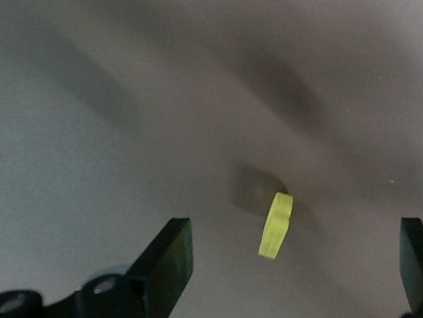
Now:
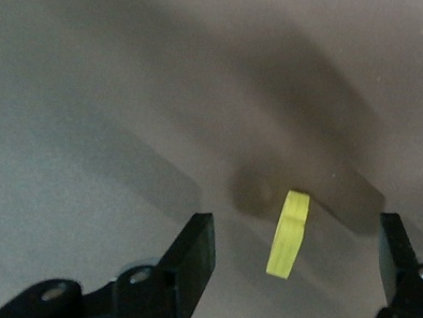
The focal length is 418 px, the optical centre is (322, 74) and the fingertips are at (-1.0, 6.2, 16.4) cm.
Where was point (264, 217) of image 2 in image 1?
[255, 211]
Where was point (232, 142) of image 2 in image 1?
[223, 141]
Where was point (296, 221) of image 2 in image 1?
[283, 215]
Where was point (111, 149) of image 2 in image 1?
[113, 146]
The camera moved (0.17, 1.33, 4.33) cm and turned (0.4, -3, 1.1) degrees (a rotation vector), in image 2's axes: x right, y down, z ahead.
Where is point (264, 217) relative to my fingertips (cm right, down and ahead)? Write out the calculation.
Same point in image 1: (255, 211)
Lens distortion: small
With the camera's turn undone = (255, 211) rotated by (-0.4, 3, -1.1) degrees = (280, 214)
Parallax in x = 280 - 264 = 16 px
Pixels from centre = 280 - 322 = -42 px
Depth = (focal length * move right - pixels from centre * move ahead) / parallax = (418 * 0.17 - (-42) * 4.33) / 16 = (71.06 - (-181.86)) / 16 = 252.92 / 16 = 15.8 cm
Right of the camera = (x - centre x) * depth / focal length = (264 - 322) * 15.8 / 418 = -2.2 cm
Down from the camera = (y - centre y) * depth / focal length = (217 - 74) * 15.8 / 418 = 5.4 cm
From the fingertips = (right, down, depth) - fingertips = (-2.2, 5.4, 15.8) - (-1.0, 6.2, 16.4) = (-1.2, -0.8, -0.6) cm
Between the fingers? yes
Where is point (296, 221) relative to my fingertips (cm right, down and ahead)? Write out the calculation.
Same point in image 1: (283, 215)
Lens distortion: small, but the parallax is too slight for a reliable depth
Depth by eye ~ 14.2 cm
Right of the camera = (x - centre x) * depth / focal length = (296 - 322) * 14.2 / 418 = -0.9 cm
Down from the camera = (y - centre y) * depth / focal length = (221 - 74) * 14.2 / 418 = 5.0 cm
From the fingertips = (right, down, depth) - fingertips = (-0.9, 5.0, 14.2) - (-1.0, 6.2, 16.4) = (0.1, -1.2, -2.2) cm
Between the fingers? maybe
